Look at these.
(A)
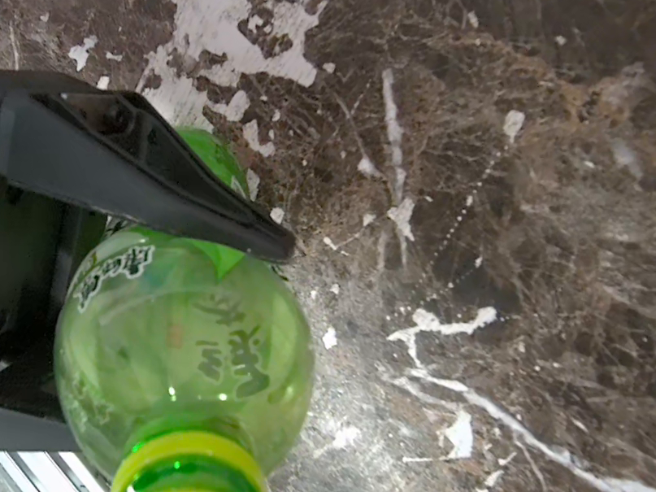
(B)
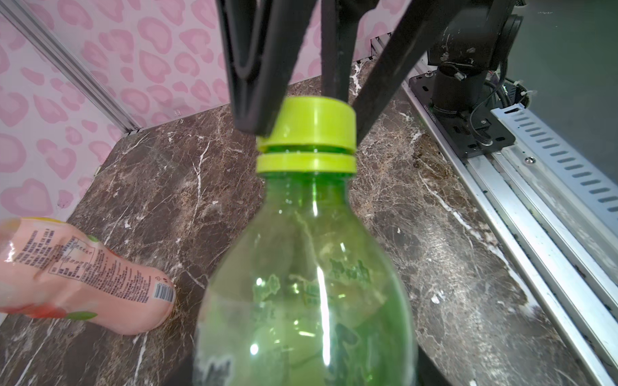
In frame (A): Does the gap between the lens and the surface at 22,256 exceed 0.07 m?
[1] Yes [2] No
1
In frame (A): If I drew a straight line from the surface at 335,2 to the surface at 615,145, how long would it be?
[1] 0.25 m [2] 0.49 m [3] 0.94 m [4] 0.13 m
4
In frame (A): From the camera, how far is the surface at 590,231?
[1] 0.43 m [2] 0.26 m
2
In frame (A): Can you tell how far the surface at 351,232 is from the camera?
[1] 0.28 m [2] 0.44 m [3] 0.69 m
1
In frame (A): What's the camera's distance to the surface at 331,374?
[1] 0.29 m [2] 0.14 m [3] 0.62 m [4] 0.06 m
1
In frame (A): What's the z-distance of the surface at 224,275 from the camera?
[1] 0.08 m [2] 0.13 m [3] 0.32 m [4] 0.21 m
2
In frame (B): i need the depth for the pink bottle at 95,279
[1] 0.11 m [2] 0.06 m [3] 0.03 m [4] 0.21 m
4
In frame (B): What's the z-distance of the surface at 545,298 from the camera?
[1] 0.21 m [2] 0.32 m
1
